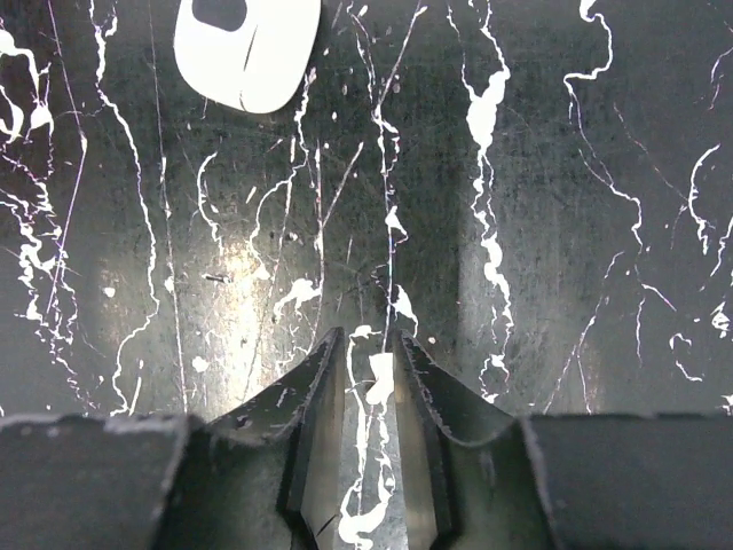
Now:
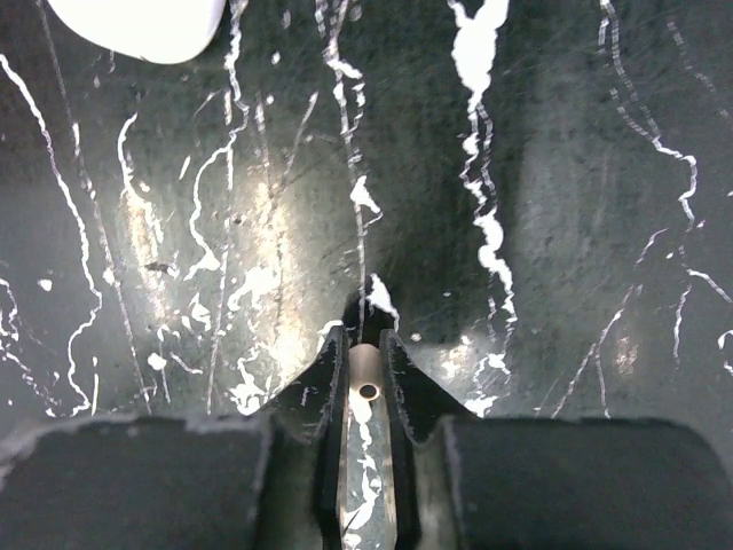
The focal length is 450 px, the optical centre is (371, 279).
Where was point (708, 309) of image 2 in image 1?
[659, 316]
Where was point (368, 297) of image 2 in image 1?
[393, 304]
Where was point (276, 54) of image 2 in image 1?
[334, 113]
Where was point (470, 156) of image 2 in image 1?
[477, 193]
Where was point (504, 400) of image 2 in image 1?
[504, 397]
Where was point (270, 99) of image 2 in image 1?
[327, 145]
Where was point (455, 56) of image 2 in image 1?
[468, 121]
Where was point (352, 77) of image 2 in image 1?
[391, 131]
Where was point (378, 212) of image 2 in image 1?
[406, 234]
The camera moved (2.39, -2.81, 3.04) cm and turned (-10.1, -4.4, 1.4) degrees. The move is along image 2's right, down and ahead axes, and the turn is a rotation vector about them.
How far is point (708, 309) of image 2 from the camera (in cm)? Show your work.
Same point in image 1: (659, 316)
Lens distortion: small
Without the rotation = (659, 316) rotated by (10.1, 4.4, -1.4) degrees = (711, 228)
Parallax in y = 228 - 309 = -81 px
Pixels from centre = 228 - 279 = -51 px
Depth = (focal length * move down - pixels from centre * move ahead) / parallax = (450 * (-2.81) - (-51) * 3.04) / (-81) = (-1264.5 - (-155.04)) / (-81) = -1109.46 / (-81) = 13.7 cm
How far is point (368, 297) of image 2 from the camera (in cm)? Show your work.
Same point in image 1: (393, 304)
Lens distortion: small
Without the rotation = (393, 304) rotated by (10.1, 4.4, -1.4) degrees = (428, 223)
Parallax in y = 223 - 297 = -74 px
Pixels from centre = 223 - 279 = -56 px
Depth = (focal length * move down - pixels from centre * move ahead) / parallax = (450 * (-2.81) - (-56) * 3.04) / (-74) = (-1264.5 - (-170.24)) / (-74) = -1094.26 / (-74) = 14.8 cm
